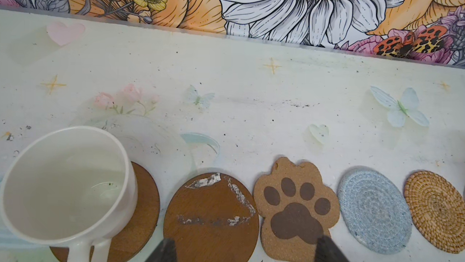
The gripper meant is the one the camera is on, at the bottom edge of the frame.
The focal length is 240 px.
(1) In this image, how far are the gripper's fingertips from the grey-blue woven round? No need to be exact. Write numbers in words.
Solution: Thirty centimetres
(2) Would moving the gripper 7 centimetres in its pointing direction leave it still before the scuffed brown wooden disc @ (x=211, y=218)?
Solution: Yes
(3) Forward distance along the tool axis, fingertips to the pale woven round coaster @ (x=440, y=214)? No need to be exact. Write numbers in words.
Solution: Nineteen centimetres
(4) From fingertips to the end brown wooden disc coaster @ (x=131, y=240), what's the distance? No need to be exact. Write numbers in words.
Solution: Twenty-one centimetres
